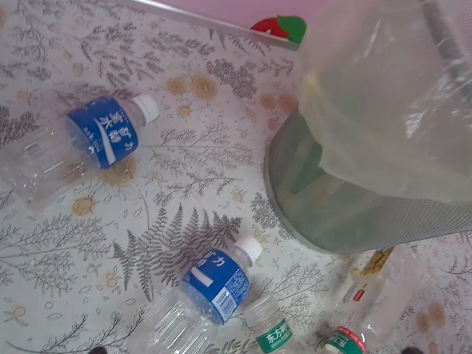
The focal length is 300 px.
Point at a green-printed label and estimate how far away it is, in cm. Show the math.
Location: (271, 340)
Edge pixels: (260, 347), (289, 328)
Apparent span = √((289 - 260)² + (347 - 328)²) = 35 px
Actual span ≈ 3.7 cm
Depth = focal length · actual span / apparent span = 300 · 3.7 / 35 = 31.7 cm
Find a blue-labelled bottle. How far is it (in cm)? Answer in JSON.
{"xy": [82, 142], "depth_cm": 29.2}
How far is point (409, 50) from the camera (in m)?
0.187
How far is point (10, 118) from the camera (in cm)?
32.2
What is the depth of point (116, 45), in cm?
40.1
